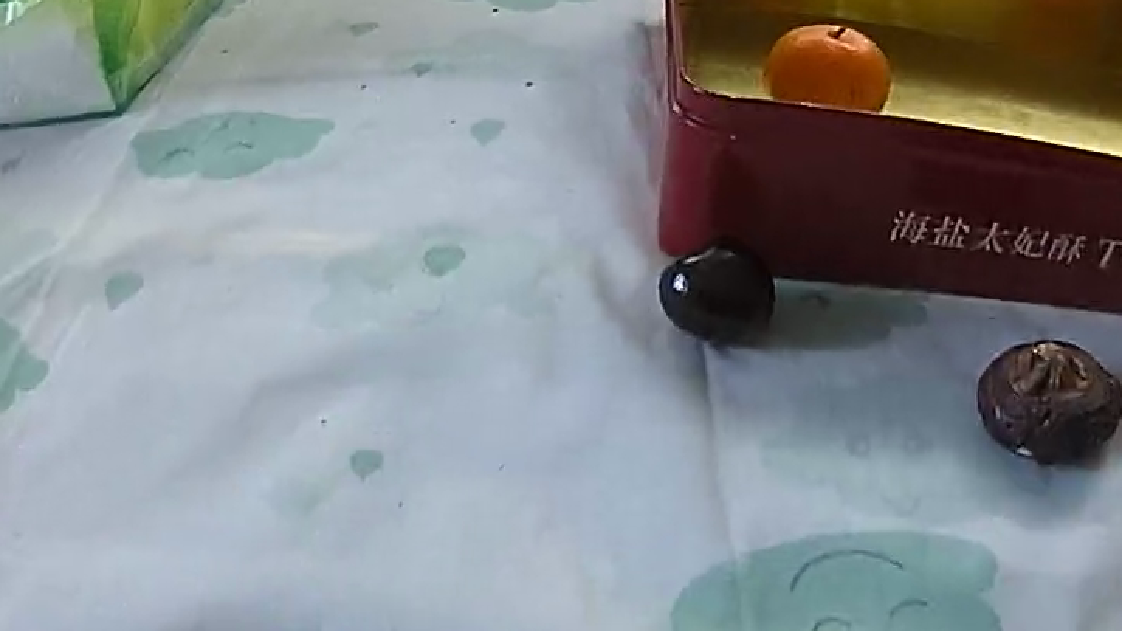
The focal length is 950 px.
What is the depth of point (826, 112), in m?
0.214
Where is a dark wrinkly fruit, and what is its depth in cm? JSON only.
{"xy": [1046, 400], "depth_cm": 20.4}
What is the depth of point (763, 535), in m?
0.194
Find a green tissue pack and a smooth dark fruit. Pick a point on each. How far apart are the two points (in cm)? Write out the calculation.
Green tissue pack: pixel (65, 16), depth ~ 26.6 cm
Smooth dark fruit: pixel (719, 296), depth ~ 21.9 cm
Difference across the image ~ 24.6 cm
Depth difference = 26.6 - 21.9 = 4.7 cm
Total distance = sqrt(difference across the image**2 + depth difference**2) = sqrt(24.6**2 + 4.7**2) = 25.0 cm
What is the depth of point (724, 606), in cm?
18.2
